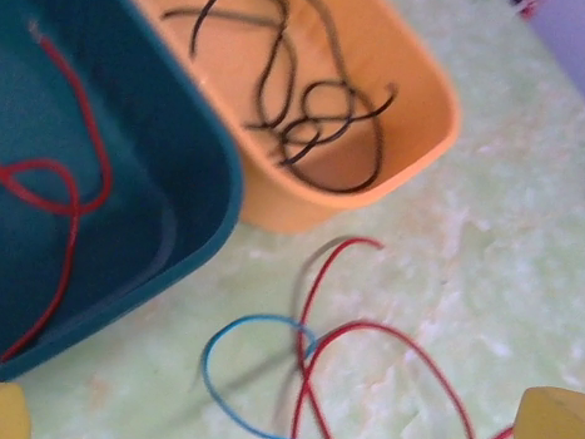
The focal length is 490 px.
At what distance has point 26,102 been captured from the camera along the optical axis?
24.7cm

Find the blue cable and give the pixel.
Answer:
(232, 415)

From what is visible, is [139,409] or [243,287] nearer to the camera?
[139,409]

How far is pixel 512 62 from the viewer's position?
1.662 feet

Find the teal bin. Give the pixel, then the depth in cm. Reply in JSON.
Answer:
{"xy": [178, 127], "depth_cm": 23.1}

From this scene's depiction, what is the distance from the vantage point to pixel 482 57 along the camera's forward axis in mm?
484

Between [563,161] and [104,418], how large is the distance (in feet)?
1.456

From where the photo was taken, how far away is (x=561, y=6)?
59.0 centimetres

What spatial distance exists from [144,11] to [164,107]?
44mm

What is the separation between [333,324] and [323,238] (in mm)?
53

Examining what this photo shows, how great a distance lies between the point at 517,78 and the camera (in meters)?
0.498

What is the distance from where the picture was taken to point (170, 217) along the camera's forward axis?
25.2 centimetres

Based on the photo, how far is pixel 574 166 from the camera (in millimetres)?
473

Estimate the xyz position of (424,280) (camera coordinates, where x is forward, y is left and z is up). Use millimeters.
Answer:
(324, -85, -40)

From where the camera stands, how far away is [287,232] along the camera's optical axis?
284 millimetres

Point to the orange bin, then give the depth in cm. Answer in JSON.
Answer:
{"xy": [416, 114], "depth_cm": 32.8}

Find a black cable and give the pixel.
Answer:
(297, 114)

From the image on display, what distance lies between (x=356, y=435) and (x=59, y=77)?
0.248 meters

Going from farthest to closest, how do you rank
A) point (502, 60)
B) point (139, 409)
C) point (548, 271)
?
point (502, 60), point (548, 271), point (139, 409)

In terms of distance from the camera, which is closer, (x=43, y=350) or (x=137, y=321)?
(x=43, y=350)

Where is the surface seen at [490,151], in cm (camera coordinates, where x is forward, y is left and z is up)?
(42.2, -16.5, 5.7)
